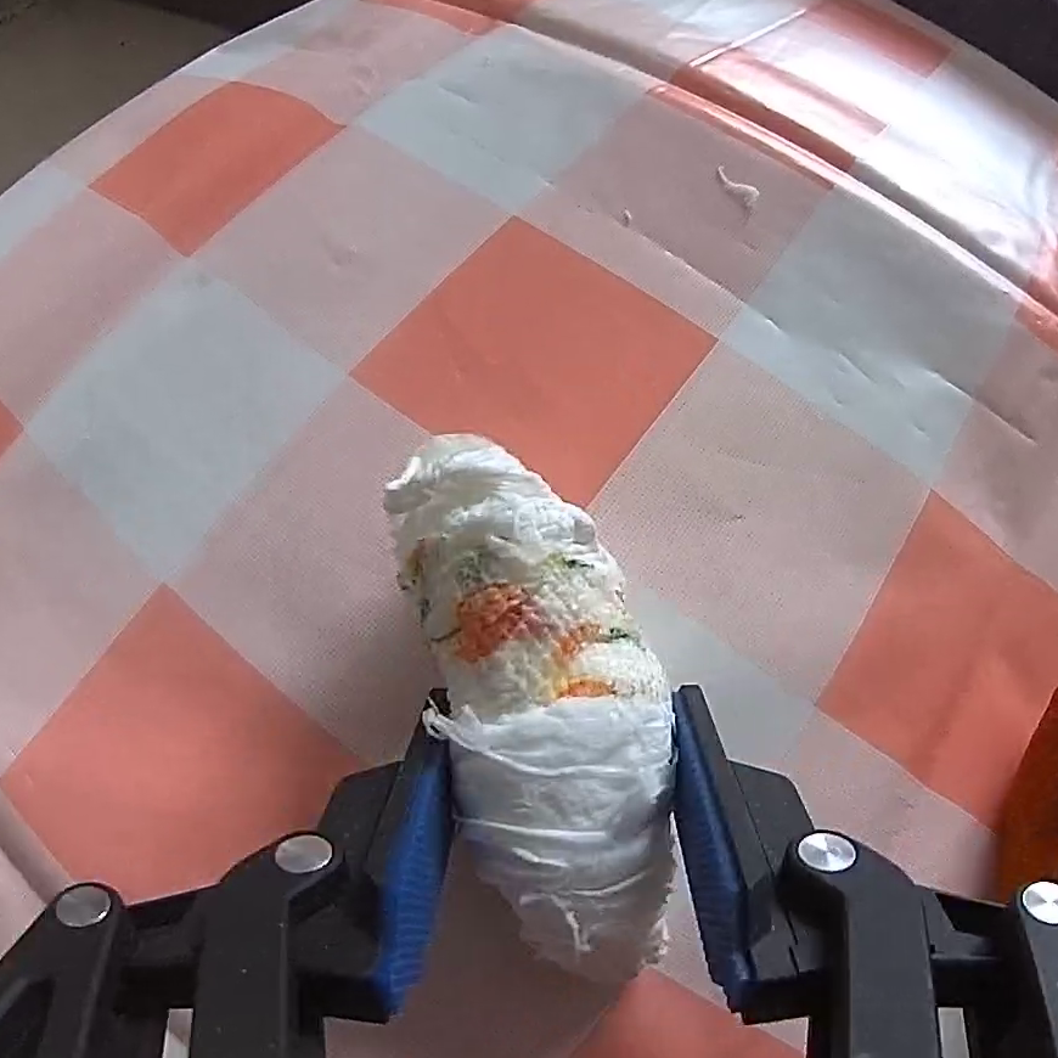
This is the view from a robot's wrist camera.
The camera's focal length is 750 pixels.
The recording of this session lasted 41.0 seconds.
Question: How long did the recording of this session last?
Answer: It lasted 41.0 seconds.

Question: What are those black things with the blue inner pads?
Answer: They are the two jaws of a gripper.

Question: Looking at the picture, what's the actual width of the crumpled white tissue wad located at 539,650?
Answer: The span of the crumpled white tissue wad located at 539,650 from edge to edge is 3.3 centimeters.

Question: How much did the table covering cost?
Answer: I can't tell its price from a photo.

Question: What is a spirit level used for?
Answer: It is used to check whether a surface is perfectly horizontal or vertical.

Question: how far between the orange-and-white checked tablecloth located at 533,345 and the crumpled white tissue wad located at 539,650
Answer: Between the orange-and-white checked tablecloth located at 533,345 and the crumpled white tissue wad located at 539,650, the distance is 7.5 centimeters.

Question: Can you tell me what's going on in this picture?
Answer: A gripper has its jaws on either side of a rolled-up, papery white item with orange and green marks, on a surface with a checked covering.

